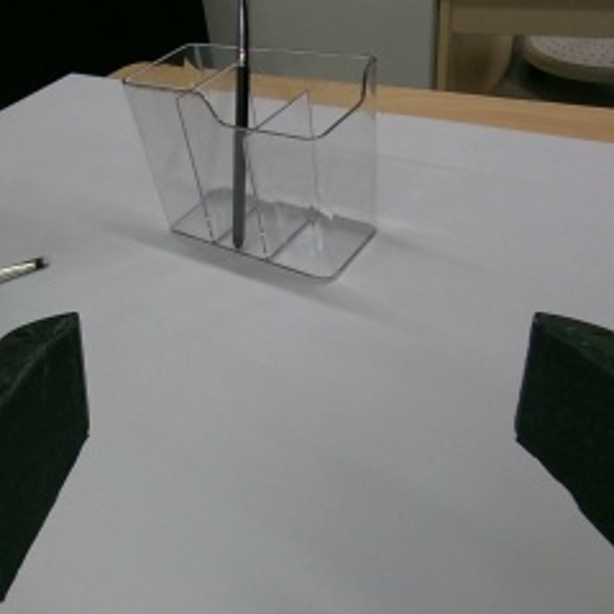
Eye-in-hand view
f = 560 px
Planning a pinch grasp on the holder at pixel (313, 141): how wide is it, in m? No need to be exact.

I'd say 0.13m.

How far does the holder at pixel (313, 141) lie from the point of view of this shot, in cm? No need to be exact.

That's 25cm.

